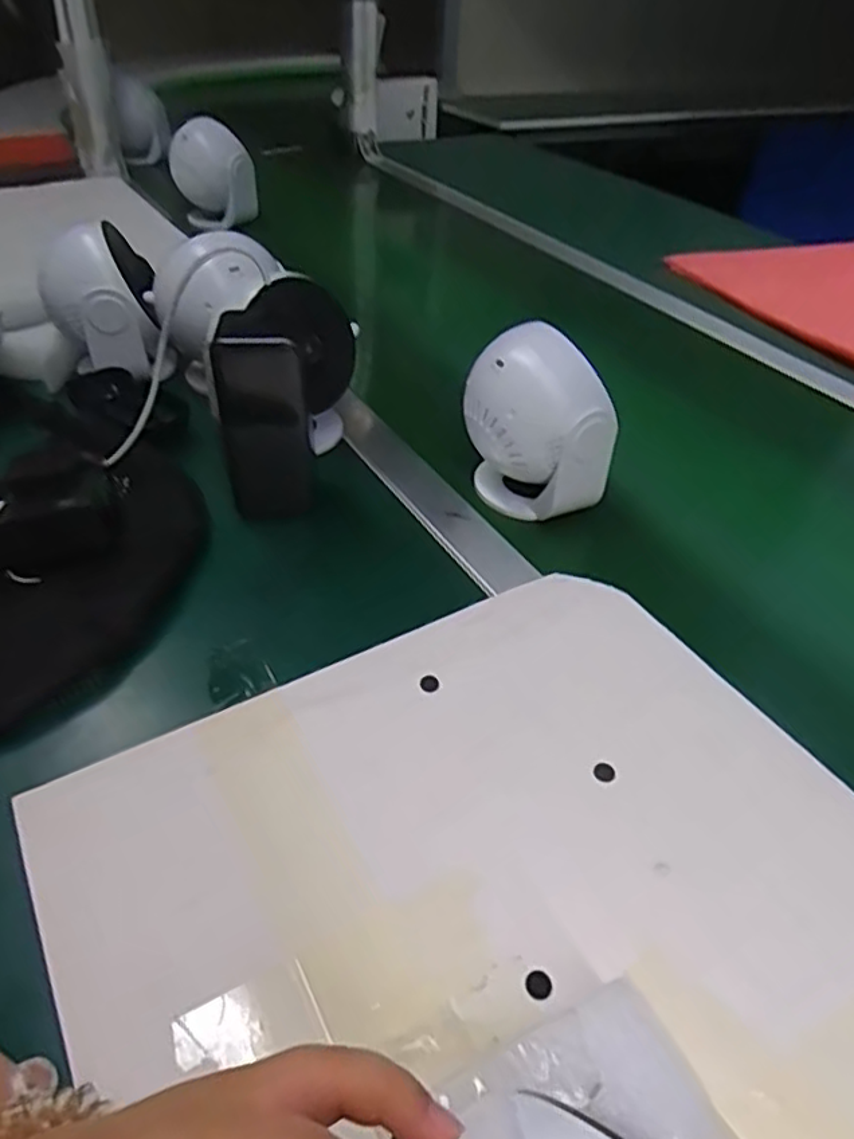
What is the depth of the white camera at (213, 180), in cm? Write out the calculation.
Opposite edges: (210, 116), (210, 230)
Real size across the view ~ 14.6 cm
Apparent size = 230 - 116 = 114 px
Focal length ~ 740 px
Depth = focal length * real size / apparent size = 740 * 14.6 / 114 = 94.8 cm
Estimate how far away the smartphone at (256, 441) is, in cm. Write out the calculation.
Opposite edges: (252, 339), (277, 520)
Real size across the view ~ 11.6 cm
Apparent size = sqrt((277 - 252)**2 + (520 - 339)**2) = 183 px
Depth = focal length * real size / apparent size = 740 * 11.6 / 183 = 46.9 cm
